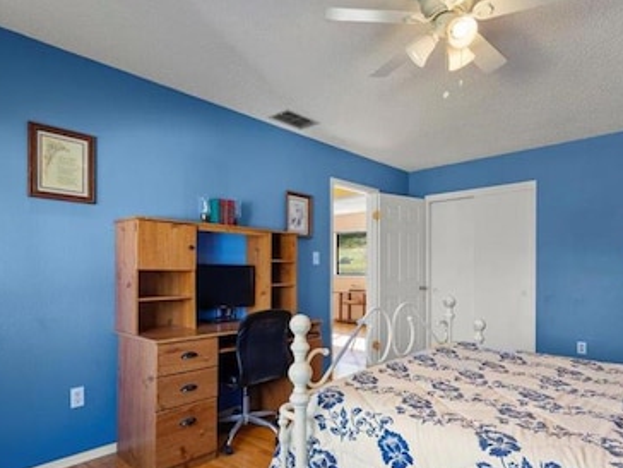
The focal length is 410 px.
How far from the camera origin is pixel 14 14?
2092 millimetres

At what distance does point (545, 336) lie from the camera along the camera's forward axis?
3908 millimetres

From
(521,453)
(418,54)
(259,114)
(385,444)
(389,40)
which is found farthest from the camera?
(259,114)

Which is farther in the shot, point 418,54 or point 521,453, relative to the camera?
point 418,54

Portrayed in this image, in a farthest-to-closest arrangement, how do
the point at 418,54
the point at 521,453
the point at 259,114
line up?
the point at 259,114 → the point at 418,54 → the point at 521,453

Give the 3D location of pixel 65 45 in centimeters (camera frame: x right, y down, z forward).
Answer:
(-137, -103, 237)

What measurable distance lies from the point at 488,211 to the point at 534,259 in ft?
2.31

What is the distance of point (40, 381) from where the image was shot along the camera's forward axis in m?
2.17

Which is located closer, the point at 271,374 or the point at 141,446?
the point at 141,446

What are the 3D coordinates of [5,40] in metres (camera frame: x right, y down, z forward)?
(-1.60, -0.99, 2.22)

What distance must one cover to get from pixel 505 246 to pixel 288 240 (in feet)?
7.95

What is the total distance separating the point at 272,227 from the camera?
352 cm

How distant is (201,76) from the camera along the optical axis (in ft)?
8.84

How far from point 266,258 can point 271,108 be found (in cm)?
114

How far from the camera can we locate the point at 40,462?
212 centimetres

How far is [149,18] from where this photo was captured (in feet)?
6.87

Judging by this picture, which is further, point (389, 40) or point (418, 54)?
point (389, 40)

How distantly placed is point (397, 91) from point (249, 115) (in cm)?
119

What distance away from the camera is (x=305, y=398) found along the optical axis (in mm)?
1392

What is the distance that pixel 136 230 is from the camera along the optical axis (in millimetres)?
2344

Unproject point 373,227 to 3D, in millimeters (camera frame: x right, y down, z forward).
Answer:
(662, -49, 4363)

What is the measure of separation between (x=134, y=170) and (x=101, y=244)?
520 mm

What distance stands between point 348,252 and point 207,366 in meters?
6.18
